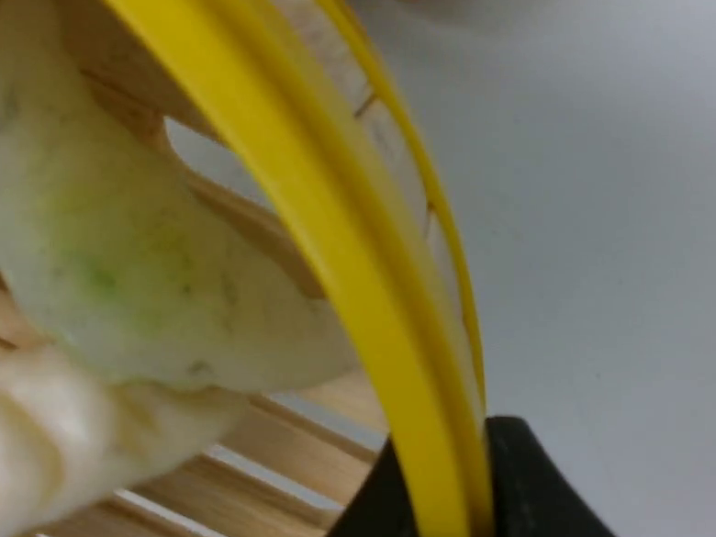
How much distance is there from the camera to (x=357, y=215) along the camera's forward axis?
6.6cm

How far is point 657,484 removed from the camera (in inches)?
11.48

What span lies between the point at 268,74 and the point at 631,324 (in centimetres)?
25.1

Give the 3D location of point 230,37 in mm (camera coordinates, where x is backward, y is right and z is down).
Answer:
(-60, -9, -17)

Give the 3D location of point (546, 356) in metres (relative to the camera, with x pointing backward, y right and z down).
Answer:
(-0.289, 0.066, 0.031)

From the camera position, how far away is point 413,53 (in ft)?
0.93

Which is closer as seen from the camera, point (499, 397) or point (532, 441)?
point (532, 441)

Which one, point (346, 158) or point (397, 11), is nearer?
point (346, 158)

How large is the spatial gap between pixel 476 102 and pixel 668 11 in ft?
0.24

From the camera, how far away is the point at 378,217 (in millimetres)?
68

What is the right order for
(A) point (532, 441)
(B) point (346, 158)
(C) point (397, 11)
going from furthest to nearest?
(C) point (397, 11) → (A) point (532, 441) → (B) point (346, 158)

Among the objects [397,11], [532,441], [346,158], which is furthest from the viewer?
[397,11]

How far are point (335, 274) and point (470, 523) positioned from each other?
31mm

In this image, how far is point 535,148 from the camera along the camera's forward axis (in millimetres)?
285

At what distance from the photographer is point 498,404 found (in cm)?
29.0

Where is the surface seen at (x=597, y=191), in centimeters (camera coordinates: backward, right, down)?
(-28.5, 8.4, -2.7)

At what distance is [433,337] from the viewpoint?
7.2 centimetres

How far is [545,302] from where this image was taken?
0.29m

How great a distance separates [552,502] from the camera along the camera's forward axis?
0.291 ft

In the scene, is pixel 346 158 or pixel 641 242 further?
pixel 641 242

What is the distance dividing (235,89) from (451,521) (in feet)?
0.15

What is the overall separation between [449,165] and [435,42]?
0.138 ft

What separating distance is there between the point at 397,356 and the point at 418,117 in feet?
0.73
